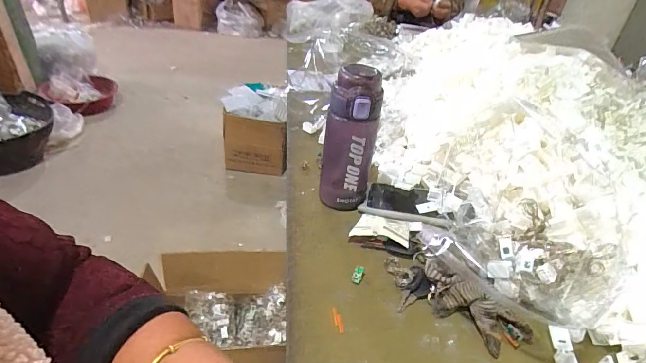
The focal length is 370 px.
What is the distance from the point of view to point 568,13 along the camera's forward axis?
6.554 feet

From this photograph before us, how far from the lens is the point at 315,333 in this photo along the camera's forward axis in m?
0.393

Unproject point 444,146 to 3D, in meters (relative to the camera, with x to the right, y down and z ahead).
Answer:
(0.201, -0.057, 0.603)

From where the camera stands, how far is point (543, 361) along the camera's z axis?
0.391 m

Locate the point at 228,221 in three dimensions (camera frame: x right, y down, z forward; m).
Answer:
(-0.390, 0.168, 1.571)

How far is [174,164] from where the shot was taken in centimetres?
180.2

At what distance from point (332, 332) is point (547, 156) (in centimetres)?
40.3

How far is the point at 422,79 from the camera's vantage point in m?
1.128

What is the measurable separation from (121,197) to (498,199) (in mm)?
1738

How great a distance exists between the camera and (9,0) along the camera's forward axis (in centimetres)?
180.7

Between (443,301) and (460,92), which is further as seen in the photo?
(460,92)

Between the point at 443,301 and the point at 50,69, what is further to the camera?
the point at 50,69

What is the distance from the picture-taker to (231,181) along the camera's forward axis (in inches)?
69.25

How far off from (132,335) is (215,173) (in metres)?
1.506

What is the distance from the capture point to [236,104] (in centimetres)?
177.5

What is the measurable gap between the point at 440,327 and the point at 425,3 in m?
1.510

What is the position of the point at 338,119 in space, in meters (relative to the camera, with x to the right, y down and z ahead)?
(0.021, -0.080, 0.482)

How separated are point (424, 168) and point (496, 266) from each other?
225mm

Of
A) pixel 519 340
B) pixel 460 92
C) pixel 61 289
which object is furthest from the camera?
pixel 460 92

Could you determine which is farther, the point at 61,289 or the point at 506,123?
the point at 506,123

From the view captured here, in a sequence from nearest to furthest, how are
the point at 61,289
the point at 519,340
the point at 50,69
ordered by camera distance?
1. the point at 61,289
2. the point at 519,340
3. the point at 50,69

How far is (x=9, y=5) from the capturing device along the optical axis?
1.819m

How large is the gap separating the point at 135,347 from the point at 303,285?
0.670 ft
